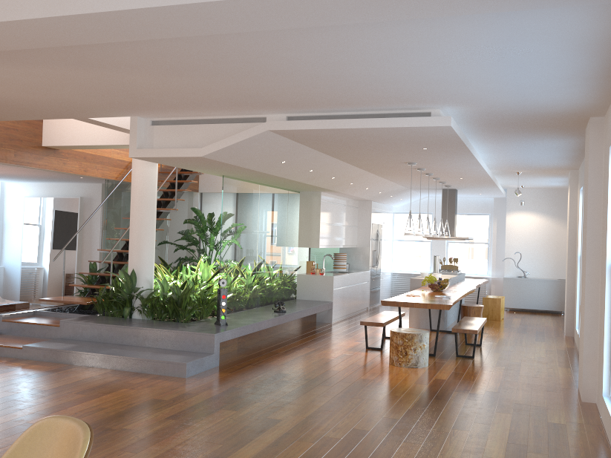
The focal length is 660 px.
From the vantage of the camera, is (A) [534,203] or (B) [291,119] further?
(A) [534,203]

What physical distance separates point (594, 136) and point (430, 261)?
9.86 m

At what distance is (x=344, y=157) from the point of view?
8.60 meters

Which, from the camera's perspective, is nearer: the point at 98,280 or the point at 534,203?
the point at 98,280

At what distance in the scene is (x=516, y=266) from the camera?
47.4ft

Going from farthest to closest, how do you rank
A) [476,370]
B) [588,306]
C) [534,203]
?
1. [534,203]
2. [476,370]
3. [588,306]

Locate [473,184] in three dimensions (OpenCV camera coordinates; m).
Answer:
(3.05, -0.81, 11.93)

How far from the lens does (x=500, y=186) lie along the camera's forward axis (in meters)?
12.8

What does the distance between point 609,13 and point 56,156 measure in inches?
300

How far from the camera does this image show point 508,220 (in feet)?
48.3

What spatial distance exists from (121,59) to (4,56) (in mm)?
853

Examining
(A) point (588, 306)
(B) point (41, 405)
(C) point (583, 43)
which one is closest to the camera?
(C) point (583, 43)

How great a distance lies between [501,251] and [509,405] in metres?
9.68

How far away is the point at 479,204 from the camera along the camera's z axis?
1549 cm

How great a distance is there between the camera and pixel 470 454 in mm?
4572

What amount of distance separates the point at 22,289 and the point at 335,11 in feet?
37.0

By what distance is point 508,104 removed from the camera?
579 centimetres

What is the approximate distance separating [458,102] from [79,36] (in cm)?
328

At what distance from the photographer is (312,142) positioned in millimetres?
7276

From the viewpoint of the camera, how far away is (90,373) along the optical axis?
6808 millimetres

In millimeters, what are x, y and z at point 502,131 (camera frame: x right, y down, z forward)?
(2176, -1072, 7229)

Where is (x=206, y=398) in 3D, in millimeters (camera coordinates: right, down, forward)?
(-885, 1518, 5917)
